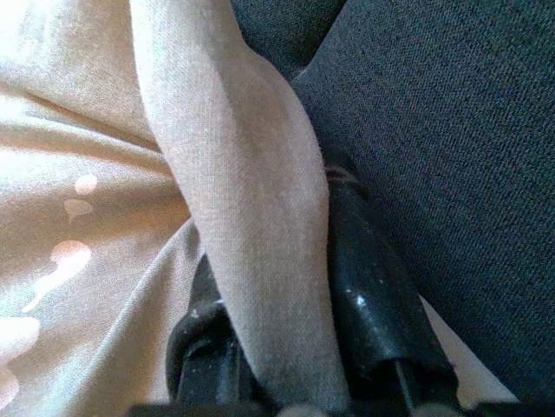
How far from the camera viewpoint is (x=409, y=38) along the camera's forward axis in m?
0.14

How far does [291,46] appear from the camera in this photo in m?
0.20

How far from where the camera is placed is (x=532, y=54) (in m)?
0.11

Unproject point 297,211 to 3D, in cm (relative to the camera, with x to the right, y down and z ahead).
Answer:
(0.3, 0.1, 5.8)

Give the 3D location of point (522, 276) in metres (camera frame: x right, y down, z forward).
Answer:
(0.085, 0.024, 0.119)

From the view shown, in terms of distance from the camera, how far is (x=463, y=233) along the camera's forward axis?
0.13 metres

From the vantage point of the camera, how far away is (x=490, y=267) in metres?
0.13

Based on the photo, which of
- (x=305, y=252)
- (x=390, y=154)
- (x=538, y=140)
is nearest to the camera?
(x=305, y=252)

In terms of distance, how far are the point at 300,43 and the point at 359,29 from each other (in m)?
0.04

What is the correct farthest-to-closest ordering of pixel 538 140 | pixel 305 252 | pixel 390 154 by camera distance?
pixel 390 154, pixel 538 140, pixel 305 252

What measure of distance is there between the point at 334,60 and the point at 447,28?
59mm

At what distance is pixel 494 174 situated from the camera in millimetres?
122

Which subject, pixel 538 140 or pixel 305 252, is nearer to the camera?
pixel 305 252

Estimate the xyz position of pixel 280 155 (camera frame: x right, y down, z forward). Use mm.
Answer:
(1, -9, 60)

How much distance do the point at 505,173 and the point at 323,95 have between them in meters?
0.10

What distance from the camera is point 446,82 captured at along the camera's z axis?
5.08 inches

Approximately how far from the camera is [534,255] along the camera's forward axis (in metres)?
0.12

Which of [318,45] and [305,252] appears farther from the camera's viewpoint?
[318,45]

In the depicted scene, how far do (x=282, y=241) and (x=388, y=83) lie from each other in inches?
4.71

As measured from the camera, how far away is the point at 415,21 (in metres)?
0.13

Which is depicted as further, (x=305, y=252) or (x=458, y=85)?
(x=458, y=85)

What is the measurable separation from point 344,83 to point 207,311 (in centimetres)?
14.3

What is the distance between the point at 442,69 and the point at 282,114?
3.80 inches
